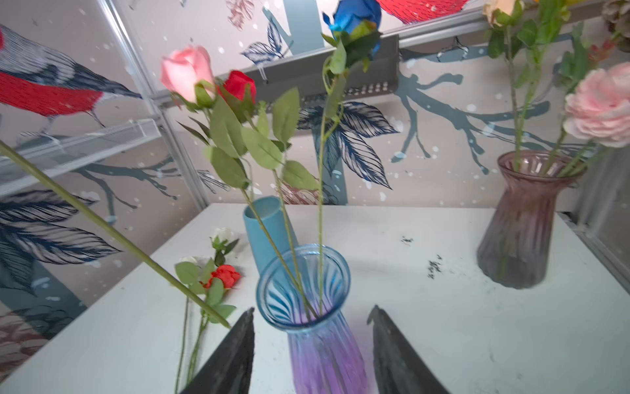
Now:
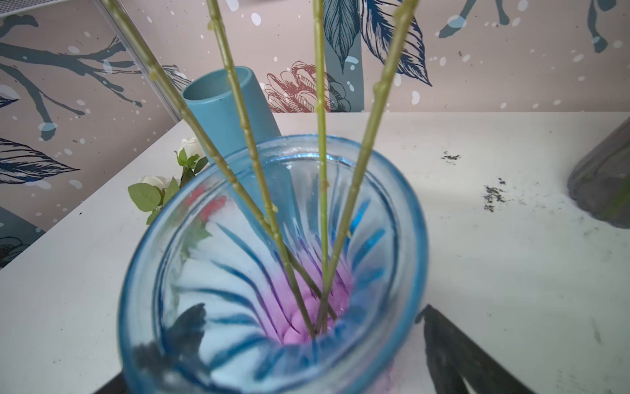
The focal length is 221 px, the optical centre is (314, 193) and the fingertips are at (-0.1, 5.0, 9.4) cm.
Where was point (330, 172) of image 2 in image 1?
[323, 259]
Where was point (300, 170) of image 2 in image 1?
[309, 258]
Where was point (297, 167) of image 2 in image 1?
[308, 257]
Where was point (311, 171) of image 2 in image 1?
[314, 258]
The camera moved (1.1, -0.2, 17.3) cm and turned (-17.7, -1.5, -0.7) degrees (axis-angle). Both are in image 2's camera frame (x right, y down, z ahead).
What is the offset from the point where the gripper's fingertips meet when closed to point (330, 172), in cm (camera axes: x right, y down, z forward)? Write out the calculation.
In image 1: (323, 259)
Lens distortion: small, but non-square pixels can throw off triangulation
Estimated depth ≈ 10.1 cm
Right of the camera = (x - centre x) * depth / focal length = (330 - 314) * 10.1 / 221 = 0.7 cm
Down from the camera = (y - centre y) * depth / focal length = (172 - 193) * 10.1 / 221 = -1.0 cm
Offset = (right, down, depth) - fingertips = (0.7, -1.0, 10.1) - (-0.1, 5.0, 9.4) = (0.8, -6.0, 0.7) cm
Between the fingers? no
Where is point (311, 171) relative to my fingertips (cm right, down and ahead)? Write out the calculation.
In image 1: (314, 258)
Lens distortion: small, but non-square pixels can throw off triangulation
Estimated depth ≈ 10.6 cm
Right of the camera = (x - centre x) * depth / focal length = (311 - 314) * 10.6 / 221 = -0.1 cm
Down from the camera = (y - centre y) * depth / focal length = (171 - 193) * 10.6 / 221 = -1.1 cm
Offset = (right, down, depth) - fingertips = (-0.1, -1.1, 10.6) - (-0.1, 5.0, 9.4) = (0.0, -6.1, 1.2) cm
Between the fingers? no
